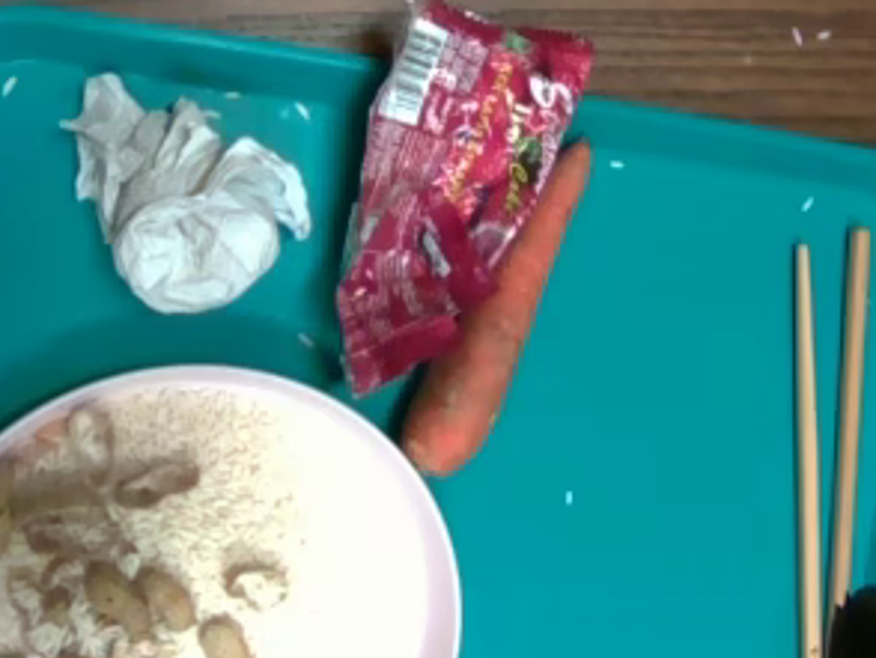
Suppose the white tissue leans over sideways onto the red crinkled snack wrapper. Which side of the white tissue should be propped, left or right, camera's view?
Right.
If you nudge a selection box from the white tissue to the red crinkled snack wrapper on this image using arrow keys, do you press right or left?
Right.
